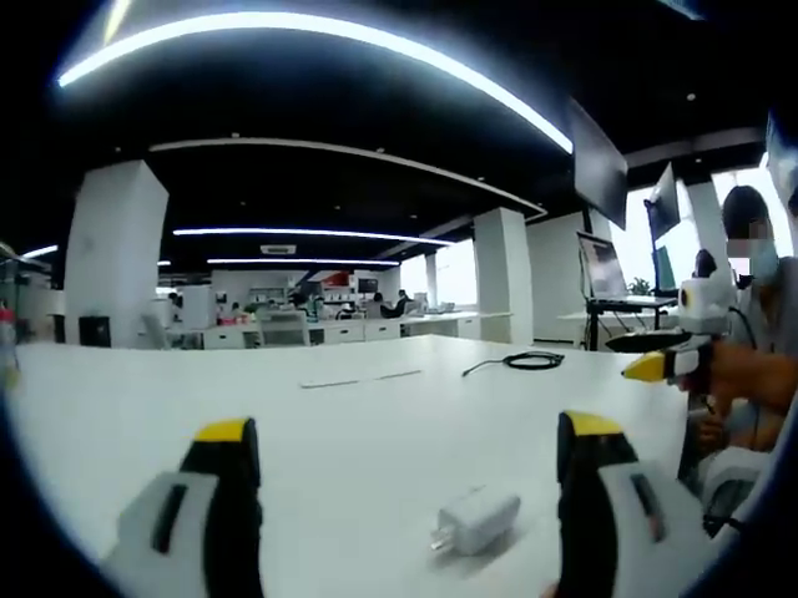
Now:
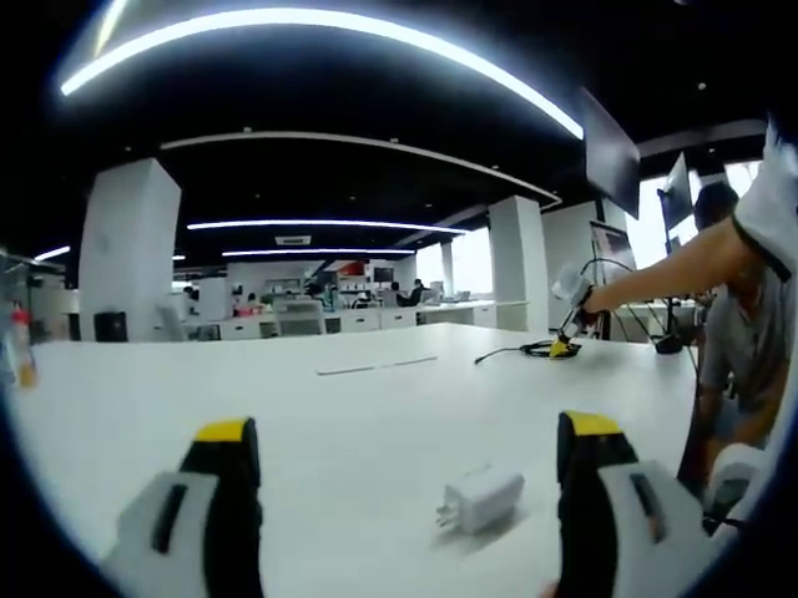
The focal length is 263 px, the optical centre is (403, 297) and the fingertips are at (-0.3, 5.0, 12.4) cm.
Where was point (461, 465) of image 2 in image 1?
[454, 485]
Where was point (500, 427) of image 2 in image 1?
[491, 444]
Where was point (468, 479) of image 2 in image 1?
[462, 502]
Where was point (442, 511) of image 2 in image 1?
[436, 534]
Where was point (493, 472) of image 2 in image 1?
[488, 494]
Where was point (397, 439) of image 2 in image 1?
[385, 457]
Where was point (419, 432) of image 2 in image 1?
[408, 451]
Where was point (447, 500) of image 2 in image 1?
[441, 523]
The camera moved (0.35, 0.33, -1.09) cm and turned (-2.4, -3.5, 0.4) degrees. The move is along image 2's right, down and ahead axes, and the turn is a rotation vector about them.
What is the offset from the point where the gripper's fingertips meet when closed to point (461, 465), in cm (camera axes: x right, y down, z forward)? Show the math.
Match in image 1: (454, 485)
Lens distortion: too large to triangulate
Depth ≈ 20.3 cm
Right of the camera ≈ 5.4 cm
Down from the camera ≈ 15.5 cm
From the fingertips = (right, down, depth) − fingertips = (5.4, 15.5, 20.3) − (-0.3, 5.0, 12.4) = (5.7, 10.5, 7.9) cm
Would the fingertips close on that exact spot? no
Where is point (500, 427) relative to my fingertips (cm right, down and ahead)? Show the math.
Match in image 1: (491, 444)
Lens distortion: too large to triangulate
Depth ≈ 26.4 cm
Right of the camera ≈ 11.3 cm
Down from the camera ≈ 15.2 cm
From the fingertips = (right, down, depth) − fingertips = (11.3, 15.2, 26.4) − (-0.3, 5.0, 12.4) = (11.6, 10.2, 14.0) cm
Would the fingertips close on that exact spot? no
